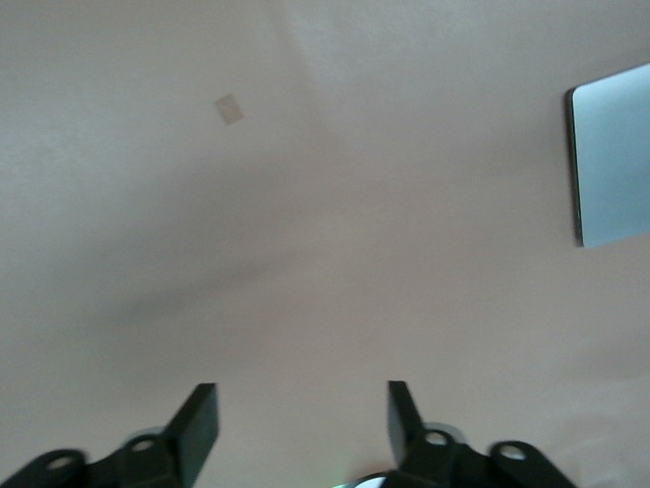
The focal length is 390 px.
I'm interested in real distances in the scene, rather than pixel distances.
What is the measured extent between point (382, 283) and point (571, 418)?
1.379 ft

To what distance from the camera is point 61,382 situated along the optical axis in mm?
576

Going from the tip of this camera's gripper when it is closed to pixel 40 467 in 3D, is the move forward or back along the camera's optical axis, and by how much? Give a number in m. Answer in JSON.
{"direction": "back", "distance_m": 0.064}

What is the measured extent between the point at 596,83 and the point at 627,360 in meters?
0.426

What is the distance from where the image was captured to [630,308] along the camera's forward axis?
0.570 m

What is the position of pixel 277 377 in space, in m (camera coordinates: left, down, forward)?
(0.075, 0.193, 0.589)

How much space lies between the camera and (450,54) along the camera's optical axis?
0.431 meters

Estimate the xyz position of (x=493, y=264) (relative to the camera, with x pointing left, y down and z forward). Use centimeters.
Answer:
(-22.4, 2.2, 53.3)

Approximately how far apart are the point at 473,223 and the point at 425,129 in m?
0.139

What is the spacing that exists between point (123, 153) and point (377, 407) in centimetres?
50.7

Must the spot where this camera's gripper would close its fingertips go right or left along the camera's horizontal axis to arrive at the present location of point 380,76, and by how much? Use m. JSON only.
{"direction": "right", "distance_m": 0.069}

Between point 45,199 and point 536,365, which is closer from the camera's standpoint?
point 45,199

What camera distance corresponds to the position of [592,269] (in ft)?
1.780

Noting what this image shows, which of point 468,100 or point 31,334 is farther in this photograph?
point 31,334

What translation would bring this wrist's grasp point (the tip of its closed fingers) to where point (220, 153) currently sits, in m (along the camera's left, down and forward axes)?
(0.116, -0.174, 0.297)

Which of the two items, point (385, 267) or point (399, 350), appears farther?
point (399, 350)

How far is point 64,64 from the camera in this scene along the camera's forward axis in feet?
1.372

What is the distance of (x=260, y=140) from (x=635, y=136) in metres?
0.449

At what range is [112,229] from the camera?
0.491 m

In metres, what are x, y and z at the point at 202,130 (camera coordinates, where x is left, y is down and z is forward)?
(0.144, -0.135, 0.450)

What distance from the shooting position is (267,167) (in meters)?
0.470

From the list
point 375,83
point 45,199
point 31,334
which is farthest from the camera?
point 31,334

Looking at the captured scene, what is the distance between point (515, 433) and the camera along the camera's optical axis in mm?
655

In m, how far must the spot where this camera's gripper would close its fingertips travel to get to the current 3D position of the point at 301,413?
0.495

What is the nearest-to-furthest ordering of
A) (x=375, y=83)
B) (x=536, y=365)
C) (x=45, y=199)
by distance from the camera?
(x=375, y=83), (x=45, y=199), (x=536, y=365)

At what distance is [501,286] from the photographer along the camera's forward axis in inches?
21.51

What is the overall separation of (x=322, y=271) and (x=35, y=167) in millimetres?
366
